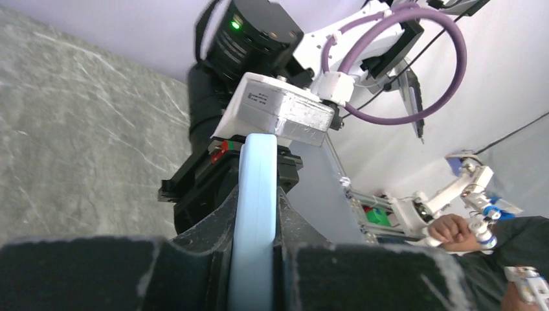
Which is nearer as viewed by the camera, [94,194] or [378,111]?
[94,194]

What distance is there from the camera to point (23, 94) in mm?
401

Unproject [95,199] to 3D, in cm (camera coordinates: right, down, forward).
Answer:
(-24.6, 5.8, 38.3)

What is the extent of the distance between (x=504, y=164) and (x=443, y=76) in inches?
55.51

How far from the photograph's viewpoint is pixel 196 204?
0.674ft

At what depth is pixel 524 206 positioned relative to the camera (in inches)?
79.23

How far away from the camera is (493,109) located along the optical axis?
1718 mm

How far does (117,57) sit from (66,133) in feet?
0.783

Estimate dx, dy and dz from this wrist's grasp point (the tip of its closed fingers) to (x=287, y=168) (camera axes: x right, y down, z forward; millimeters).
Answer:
(16, -9, 52)

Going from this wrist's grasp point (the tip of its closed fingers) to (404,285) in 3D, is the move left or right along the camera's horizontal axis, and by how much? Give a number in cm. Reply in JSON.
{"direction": "right", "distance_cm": 2.1}

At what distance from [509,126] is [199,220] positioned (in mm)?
2561

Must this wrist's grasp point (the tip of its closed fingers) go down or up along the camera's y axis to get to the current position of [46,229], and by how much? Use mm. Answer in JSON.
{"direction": "down", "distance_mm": 68}

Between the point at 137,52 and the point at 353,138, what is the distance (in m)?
1.107

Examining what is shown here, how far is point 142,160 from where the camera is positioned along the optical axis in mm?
470

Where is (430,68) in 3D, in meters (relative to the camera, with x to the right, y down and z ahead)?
(0.684, -0.387, 1.208)

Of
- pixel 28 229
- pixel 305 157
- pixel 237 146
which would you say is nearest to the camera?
pixel 237 146

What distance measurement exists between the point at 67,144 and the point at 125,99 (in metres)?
0.152

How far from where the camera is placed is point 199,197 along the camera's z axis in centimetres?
20.0

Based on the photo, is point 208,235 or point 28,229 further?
point 28,229

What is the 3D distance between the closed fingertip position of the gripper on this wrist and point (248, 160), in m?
0.056

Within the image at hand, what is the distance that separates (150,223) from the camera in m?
0.415

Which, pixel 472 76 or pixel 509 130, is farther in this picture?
pixel 509 130

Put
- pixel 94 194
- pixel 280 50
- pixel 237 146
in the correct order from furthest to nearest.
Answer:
pixel 94 194, pixel 280 50, pixel 237 146

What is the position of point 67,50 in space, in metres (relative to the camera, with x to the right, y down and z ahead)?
(-0.373, -0.193, 0.499)

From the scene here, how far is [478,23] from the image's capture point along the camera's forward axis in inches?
41.59

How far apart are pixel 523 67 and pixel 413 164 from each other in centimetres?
84.0

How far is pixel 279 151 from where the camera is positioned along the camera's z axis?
8.06 inches
